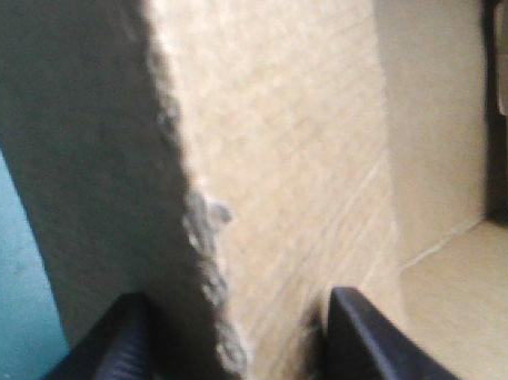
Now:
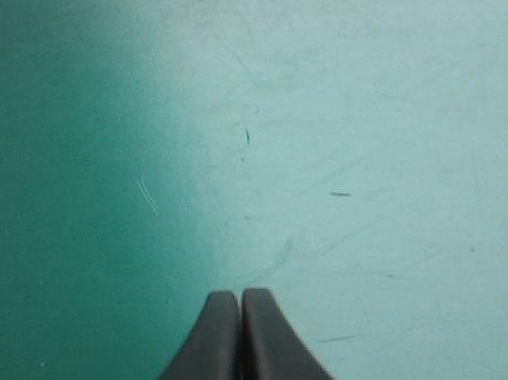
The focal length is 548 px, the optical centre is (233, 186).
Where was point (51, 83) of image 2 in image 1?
out of view
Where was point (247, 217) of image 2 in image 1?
out of view
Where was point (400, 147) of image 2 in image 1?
out of view
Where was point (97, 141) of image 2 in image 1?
out of view
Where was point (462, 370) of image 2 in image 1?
out of view
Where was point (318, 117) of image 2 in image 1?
out of view
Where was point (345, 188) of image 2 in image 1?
out of view
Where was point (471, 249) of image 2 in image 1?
out of view
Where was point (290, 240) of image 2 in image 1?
out of view
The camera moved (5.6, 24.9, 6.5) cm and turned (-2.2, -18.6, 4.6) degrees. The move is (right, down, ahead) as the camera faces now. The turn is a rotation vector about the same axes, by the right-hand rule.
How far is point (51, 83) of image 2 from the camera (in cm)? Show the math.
Match in image 1: out of view, so can't triangulate
Depth ≈ 27.1 cm
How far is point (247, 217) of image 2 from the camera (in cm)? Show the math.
Match in image 1: out of view, so can't triangulate
Depth ≈ 24.1 cm
